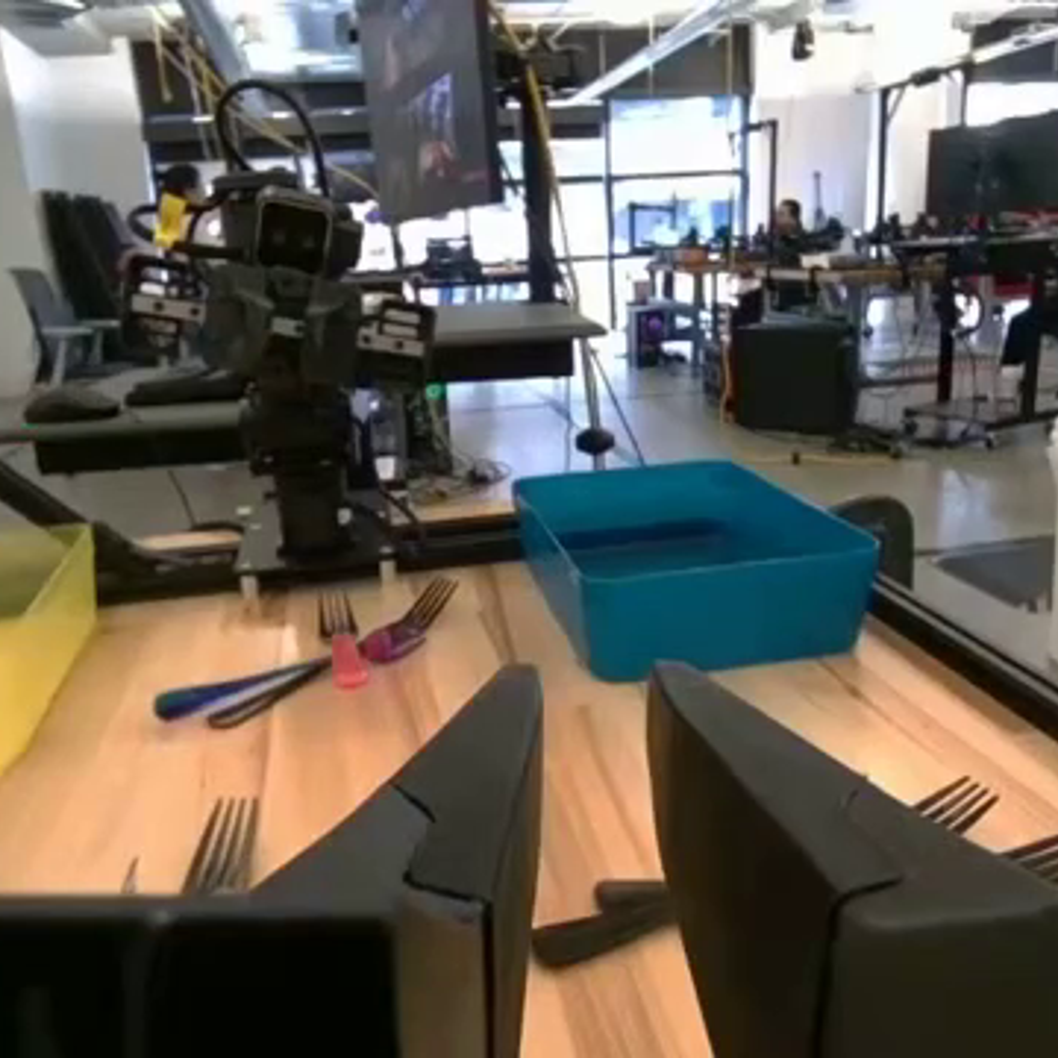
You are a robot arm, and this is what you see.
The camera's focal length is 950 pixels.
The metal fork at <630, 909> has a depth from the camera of 0.364 metres.
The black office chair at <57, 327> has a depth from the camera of 4.912 metres.
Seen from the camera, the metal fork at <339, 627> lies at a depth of 0.659 metres.
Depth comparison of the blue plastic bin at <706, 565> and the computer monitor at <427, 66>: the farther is the computer monitor.
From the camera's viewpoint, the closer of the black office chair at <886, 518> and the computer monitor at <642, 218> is the black office chair.
